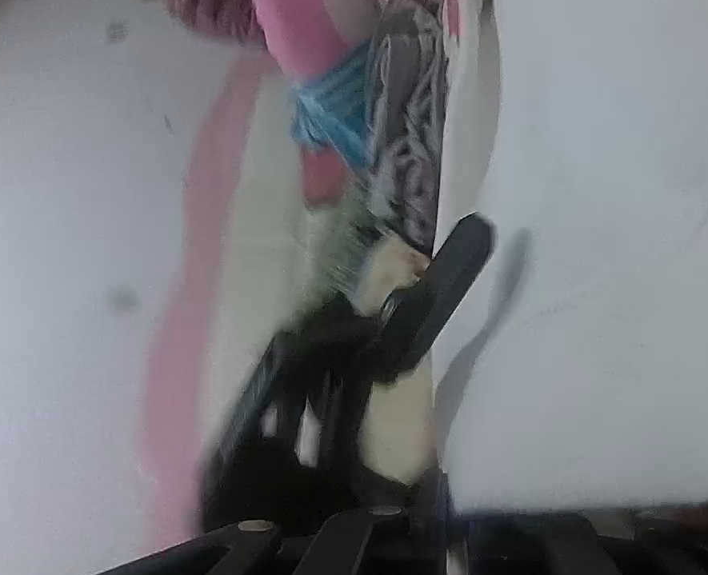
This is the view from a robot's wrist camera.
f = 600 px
In terms of depth, which comes first from the camera: pixel (395,136) or pixel (10,108)?
Answer: Pixel (395,136) sits closer.
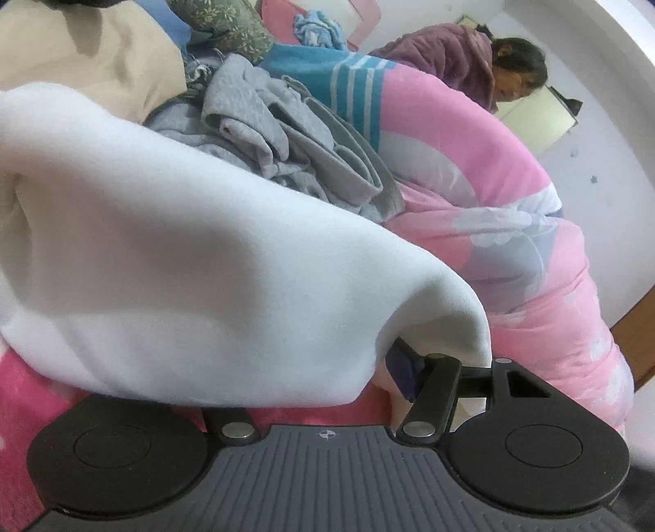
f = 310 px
In terms of depth, which comes first from the camera: pixel (113,447) or pixel (439,112)?
Answer: Pixel (113,447) sits closer.
